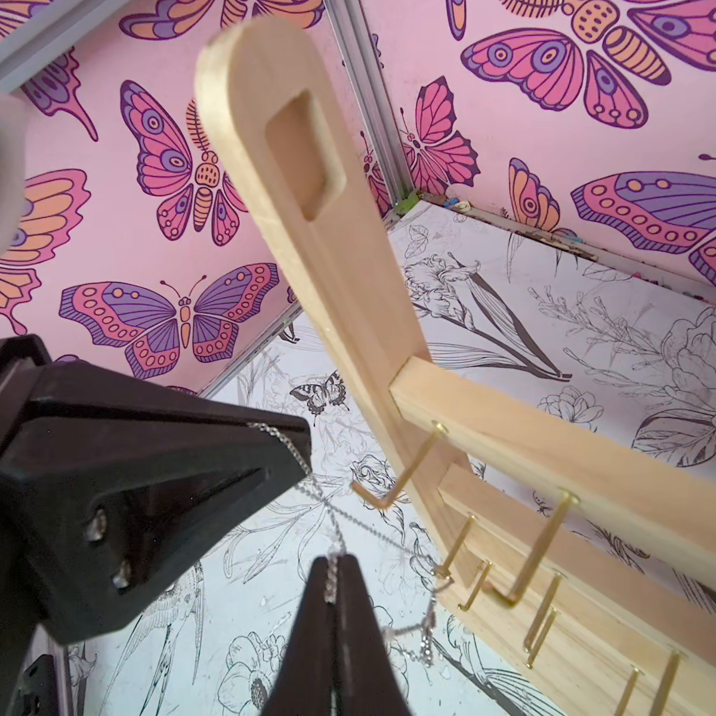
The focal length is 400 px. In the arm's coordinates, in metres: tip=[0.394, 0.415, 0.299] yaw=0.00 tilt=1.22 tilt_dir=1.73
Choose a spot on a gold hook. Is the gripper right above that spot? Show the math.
Gold hook: at (392, 496)
Where the gripper would land: (494, 684)
Error right in the image ≈ 0.003 m
Error up in the image ≈ 0.038 m
Image right, in the arm's axes = (cos(yaw), sin(yaw)) = (cos(0.00), sin(0.00)) = (1.000, 0.000)
Image up, in the arm's axes = (-sin(yaw), cos(yaw)) = (0.000, 1.000)
Move = error right · image right + error up · image up = 0.003 · (1.000, 0.000) + 0.038 · (0.000, 1.000) = (0.003, 0.038) m
New position = tip + move = (0.394, 0.415) + (0.003, 0.038) = (0.397, 0.453) m
Length of the move = √(0.003² + 0.038²) = 0.038 m
Lined up (within 0.02 m)? 0.038 ≥ 0.02, so no
